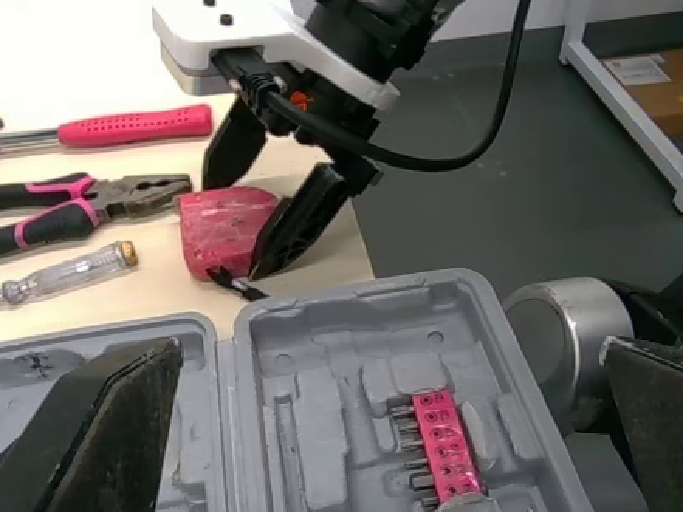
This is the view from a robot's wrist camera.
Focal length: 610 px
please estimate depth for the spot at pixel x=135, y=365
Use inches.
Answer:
3.2in.
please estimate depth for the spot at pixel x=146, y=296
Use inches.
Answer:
12.5in.
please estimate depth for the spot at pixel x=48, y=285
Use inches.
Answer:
12.6in.
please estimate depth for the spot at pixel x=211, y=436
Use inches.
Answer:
9.4in.
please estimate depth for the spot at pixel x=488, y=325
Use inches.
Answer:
10.5in.
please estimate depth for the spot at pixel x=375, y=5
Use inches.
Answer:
10.5in.
